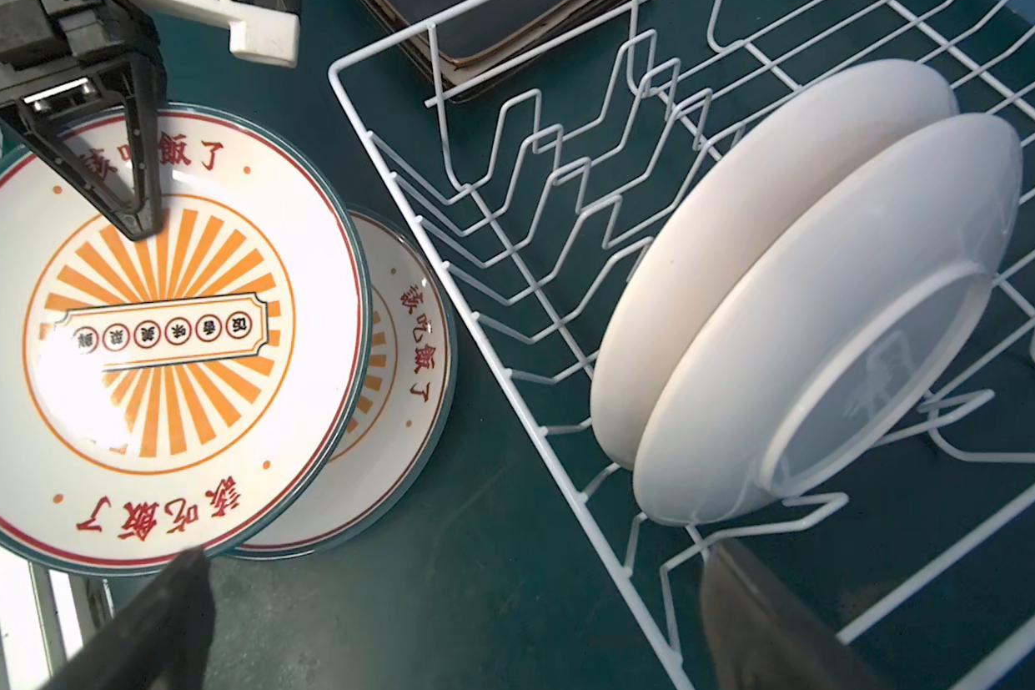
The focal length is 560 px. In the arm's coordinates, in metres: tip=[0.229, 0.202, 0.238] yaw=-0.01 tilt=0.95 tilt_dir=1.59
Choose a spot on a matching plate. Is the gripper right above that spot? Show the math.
Matching plate: at (402, 384)
Where the gripper would land: (464, 580)
Gap right in the image: about -0.035 m
Gap up in the image: about 0.096 m
Image right, in the arm's axes = (cos(yaw), sin(yaw)) = (cos(-0.01), sin(-0.01)) = (1.000, -0.010)
Image up, in the arm's axes = (-sin(yaw), cos(yaw)) = (0.010, 1.000)
Move = gap right * image right + gap up * image up = -0.035 * (1.000, -0.010) + 0.096 * (0.010, 1.000) = (-0.034, 0.096) m
Target = tip + move = (0.229, 0.202) + (-0.034, 0.096) = (0.195, 0.298) m
Distance to move = sqrt((-0.034)^2 + 0.096^2) = 0.102 m
Lined up (within 0.02 m)? 0.102 >= 0.02, so no
